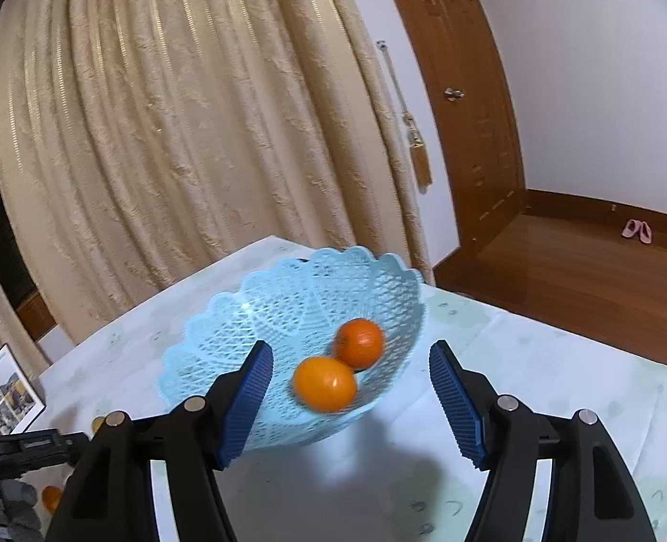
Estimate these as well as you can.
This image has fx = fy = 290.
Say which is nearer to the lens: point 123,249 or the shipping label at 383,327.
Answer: Not visible
